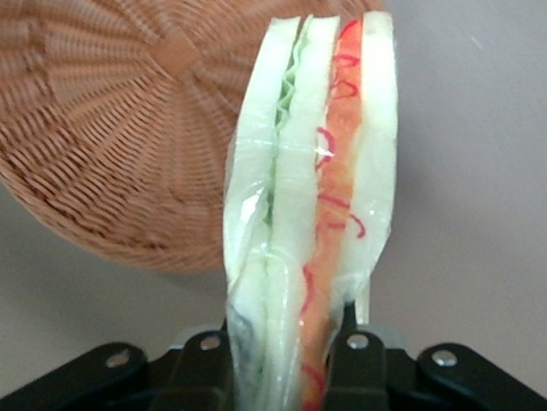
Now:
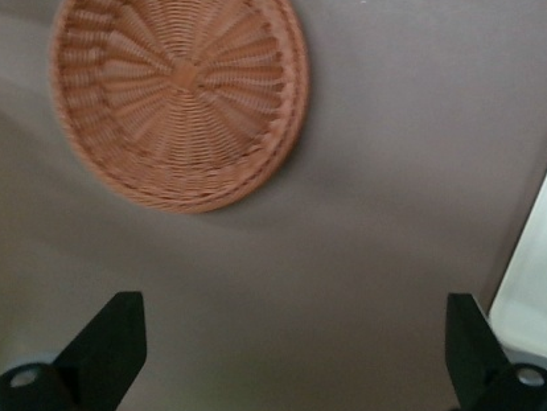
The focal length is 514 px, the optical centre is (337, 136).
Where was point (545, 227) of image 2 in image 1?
out of view
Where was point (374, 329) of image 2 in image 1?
out of view
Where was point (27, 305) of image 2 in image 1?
out of view
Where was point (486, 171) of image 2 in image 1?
out of view
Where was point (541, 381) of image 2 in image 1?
on the gripper
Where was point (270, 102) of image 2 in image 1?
hidden
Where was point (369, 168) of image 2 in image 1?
[396, 270]
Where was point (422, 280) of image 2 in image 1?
out of view
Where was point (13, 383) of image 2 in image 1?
on the gripper
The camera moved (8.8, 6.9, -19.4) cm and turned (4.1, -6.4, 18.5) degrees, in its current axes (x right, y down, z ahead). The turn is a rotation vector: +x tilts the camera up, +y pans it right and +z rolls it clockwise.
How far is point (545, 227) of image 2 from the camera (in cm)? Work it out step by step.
Match in image 1: out of view, so can't triangulate
Estimated depth: about 55.0 cm
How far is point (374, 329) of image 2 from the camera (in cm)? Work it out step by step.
Match in image 1: out of view, so can't triangulate
Estimated depth: about 59.7 cm
